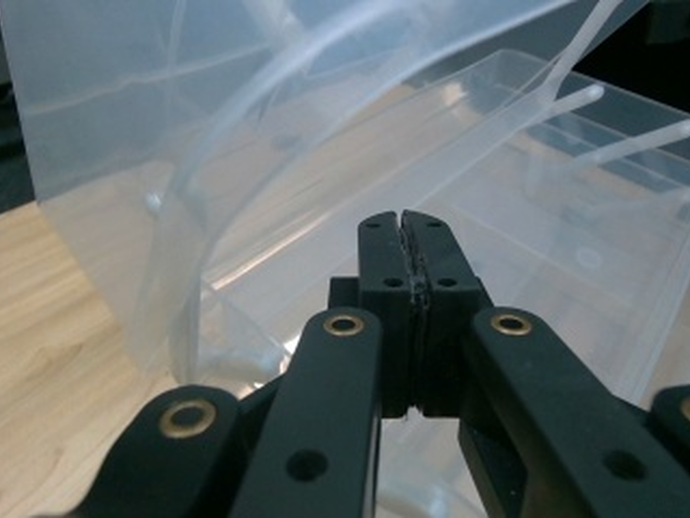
is the spot at (533, 396) more distant from the lens than the spot at (61, 424)
(Y/N) N
Tell me the distance between the spot at (456, 270) and the spot at (61, 424). Measure in inches. Approximately 12.0 in.
How far from the spot at (423, 396) is the spot at (421, 307), in inches? They're about 0.7 in apart.
Is the spot at (423, 396) out past 5.9 in from the camera? (Y/N) N
How much distance separates the camera from the spot at (421, 307), in inches? Roughly 3.5 in.
For this image, determine the depth of the spot at (85, 428). Measure in inches. It's roughly 11.7 in from the lens.
From the camera's point of view, is the spot at (5, 208) more than 90 in away? (Y/N) N
I want to know how far the spot at (456, 270) is from the camera. Measure in inches. Approximately 3.6 in.
